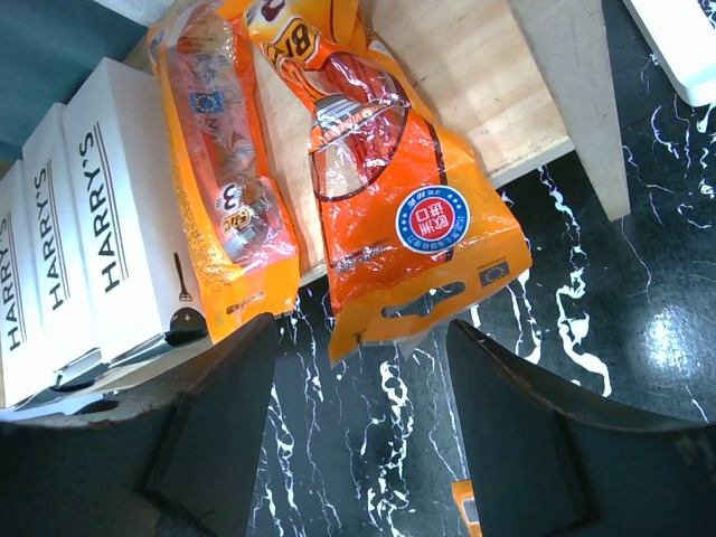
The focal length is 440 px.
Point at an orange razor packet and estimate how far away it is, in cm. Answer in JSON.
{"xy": [237, 224], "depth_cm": 19.9}
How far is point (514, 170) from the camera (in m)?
0.158
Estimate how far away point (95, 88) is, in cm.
24.9
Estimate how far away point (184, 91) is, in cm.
21.1
